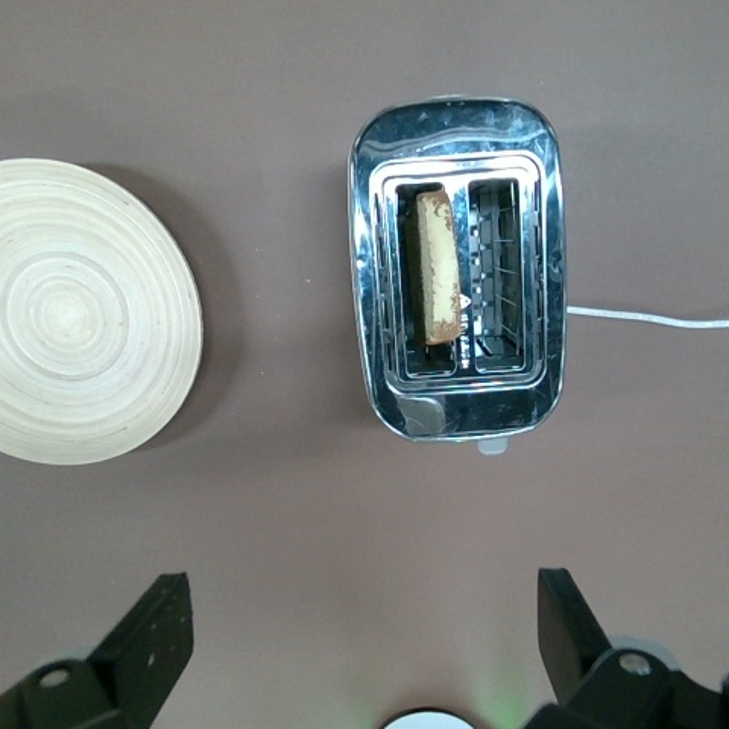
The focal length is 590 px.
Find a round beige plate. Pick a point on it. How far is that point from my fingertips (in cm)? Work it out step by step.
Where the fingertips would meet: at (365, 581), depth: about 16.4 cm
Round beige plate: at (58, 318), depth: about 59.2 cm
Forward = object depth - fingertip depth = 59.2 - 16.4 = 42.8 cm
Right of the fingertips: about -34.0 cm
Down from the fingertips: about -10.9 cm
Distance = sqrt(forward^2 + right^2 + down^2) = sqrt(42.8^2 + (-34.0)^2 + (-10.9)^2) = 55.7 cm
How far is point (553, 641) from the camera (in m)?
0.14
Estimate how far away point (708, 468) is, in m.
0.65
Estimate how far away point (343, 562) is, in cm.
67.1
